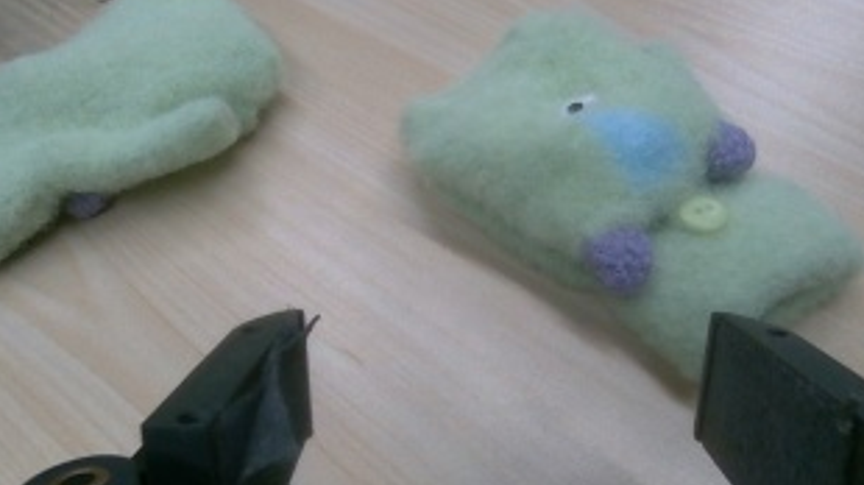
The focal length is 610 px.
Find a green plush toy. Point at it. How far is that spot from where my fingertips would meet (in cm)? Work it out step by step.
Where the fingertips would meet: pixel (495, 341), depth ~ 11.2 cm
Green plush toy: pixel (578, 146), depth ~ 14.7 cm
Ahead = object depth - fingertip depth = 14.7 - 11.2 = 3.5 cm
Right of the fingertips ~ 2.3 cm
Down from the fingertips ~ -4.5 cm
Distance = sqrt(ahead**2 + right**2 + down**2) = sqrt(3.5**2 + 2.3**2 + (-4.5)**2) = 6.1 cm
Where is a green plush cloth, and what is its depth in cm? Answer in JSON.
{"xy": [101, 112], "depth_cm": 17.3}
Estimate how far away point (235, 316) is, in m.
0.159
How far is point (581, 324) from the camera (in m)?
0.151
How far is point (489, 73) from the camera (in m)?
0.169
